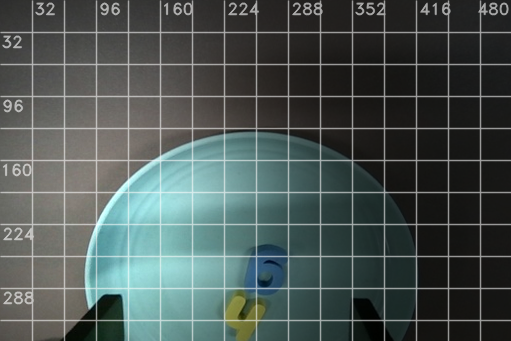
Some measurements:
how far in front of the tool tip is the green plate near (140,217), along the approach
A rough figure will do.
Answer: Close to 7 centimeters.
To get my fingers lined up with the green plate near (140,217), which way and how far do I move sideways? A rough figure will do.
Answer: Something like 6 centimeters left.
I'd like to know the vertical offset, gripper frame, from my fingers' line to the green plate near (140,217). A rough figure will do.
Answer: Go 3 centimeters up.
